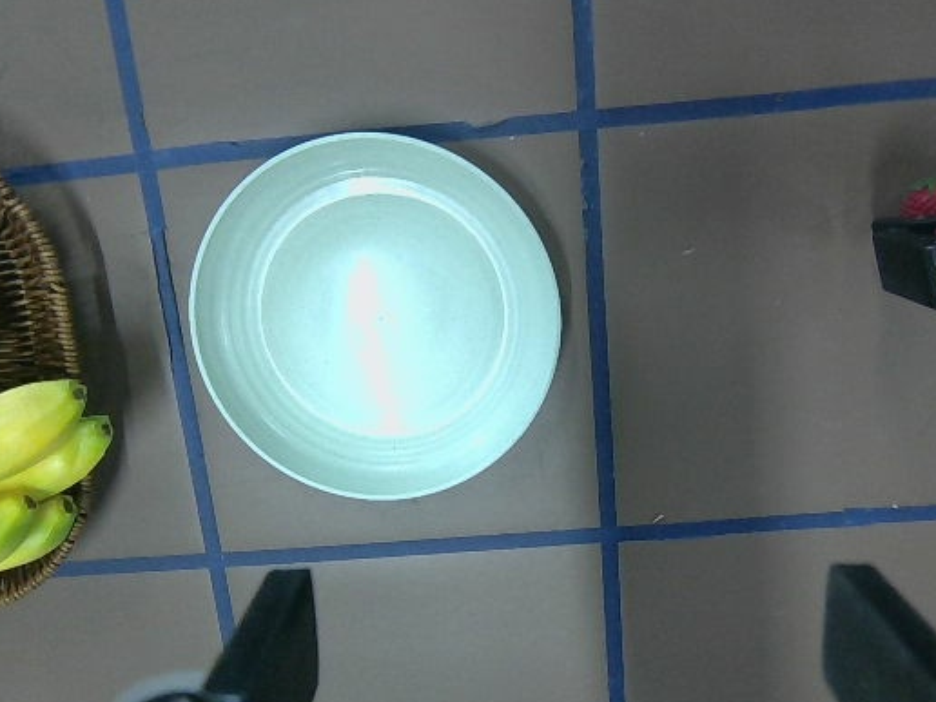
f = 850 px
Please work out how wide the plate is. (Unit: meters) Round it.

about 0.20 meters

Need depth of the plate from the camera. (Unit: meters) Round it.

about 0.46 meters

